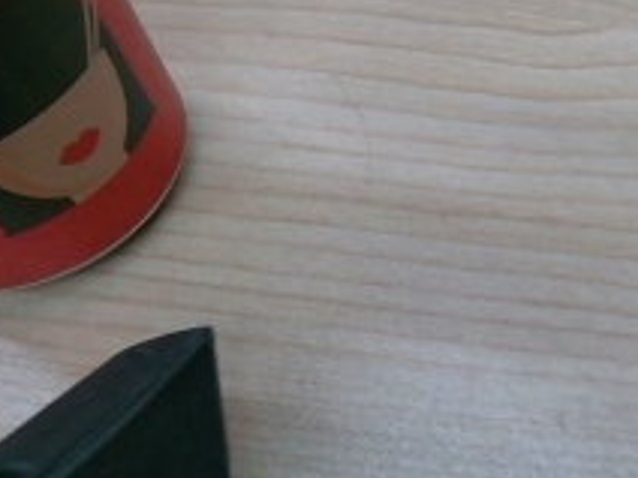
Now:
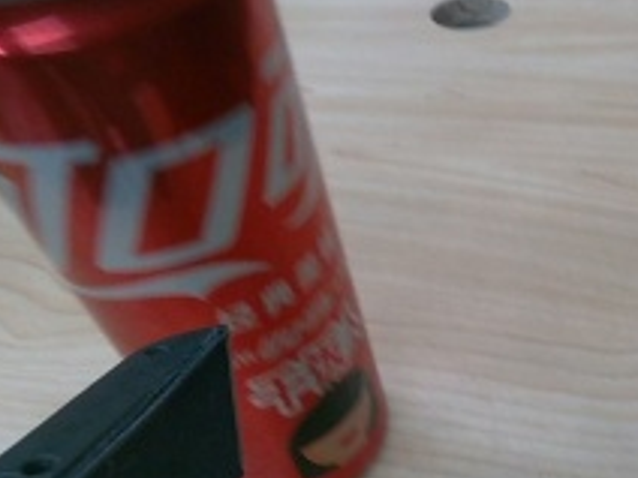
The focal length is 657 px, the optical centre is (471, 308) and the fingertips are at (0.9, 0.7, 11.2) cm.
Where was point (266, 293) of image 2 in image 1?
out of view
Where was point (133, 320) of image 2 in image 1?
out of view
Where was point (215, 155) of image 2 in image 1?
out of view
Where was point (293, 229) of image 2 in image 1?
out of view
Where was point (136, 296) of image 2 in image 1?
out of view
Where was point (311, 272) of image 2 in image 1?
out of view
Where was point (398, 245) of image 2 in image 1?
out of view
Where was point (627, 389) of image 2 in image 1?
[580, 84]
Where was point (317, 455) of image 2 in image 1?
[10, 175]
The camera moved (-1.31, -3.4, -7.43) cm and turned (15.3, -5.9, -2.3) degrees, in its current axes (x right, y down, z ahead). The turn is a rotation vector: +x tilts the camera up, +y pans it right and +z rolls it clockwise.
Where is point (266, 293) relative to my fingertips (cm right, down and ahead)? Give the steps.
In image 1: out of view, so can't triangulate
Depth by eye: about 13.1 cm
Right of the camera = (x - centre x) * depth / focal length = (266 - 471) * 13.1 / 657 = -4.1 cm
Down from the camera = (y - centre y) * depth / focal length = (293 - 308) * 13.1 / 657 = -0.3 cm
Offset = (right, down, depth) - fingertips = (-4.1, -0.3, 13.1) - (0.9, 0.7, 11.2) = (-5.0, -1.0, 1.9) cm
If I closed now, would that point be between the fingertips? no
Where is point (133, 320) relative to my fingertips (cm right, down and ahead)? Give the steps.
In image 1: out of view, so can't triangulate
Depth by eye: about 12.5 cm
Right of the camera = (x - centre x) * depth / focal length = (133 - 471) * 12.5 / 657 = -6.4 cm
Down from the camera = (y - centre y) * depth / focal length = (320 - 308) * 12.5 / 657 = 0.2 cm
Offset = (right, down, depth) - fingertips = (-6.4, 0.2, 12.5) - (0.9, 0.7, 11.2) = (-7.3, -0.5, 1.3) cm
If I closed now, would that point be between the fingertips? no
